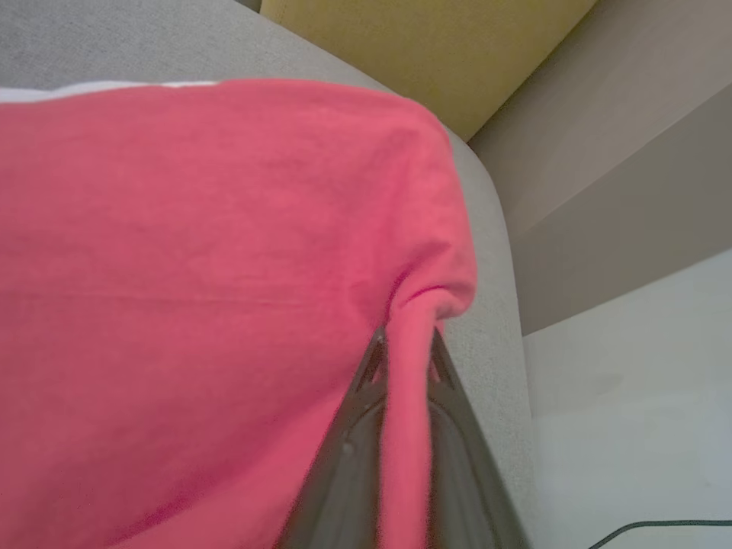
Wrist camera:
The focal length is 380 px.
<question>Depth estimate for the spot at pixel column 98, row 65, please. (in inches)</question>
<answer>I'd say 8.9in.</answer>
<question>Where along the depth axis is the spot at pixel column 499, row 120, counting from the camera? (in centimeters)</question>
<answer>Depth: 51.4cm.</answer>
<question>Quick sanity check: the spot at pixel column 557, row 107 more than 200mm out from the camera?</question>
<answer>yes</answer>
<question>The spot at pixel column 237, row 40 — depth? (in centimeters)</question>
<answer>It's 31.0cm away.</answer>
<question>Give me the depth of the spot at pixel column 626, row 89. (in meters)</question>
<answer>0.356m from the camera.</answer>
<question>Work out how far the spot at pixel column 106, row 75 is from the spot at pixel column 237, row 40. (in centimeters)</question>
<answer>My estimate is 11.9cm.</answer>
